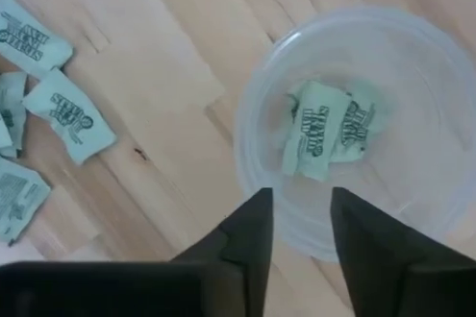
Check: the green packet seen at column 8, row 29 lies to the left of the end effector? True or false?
True
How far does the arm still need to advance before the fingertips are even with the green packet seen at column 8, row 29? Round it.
12 centimeters from the fingertips.
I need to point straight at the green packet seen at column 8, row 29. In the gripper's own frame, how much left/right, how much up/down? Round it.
Go 19 centimeters to the left and 6 centimeters up.
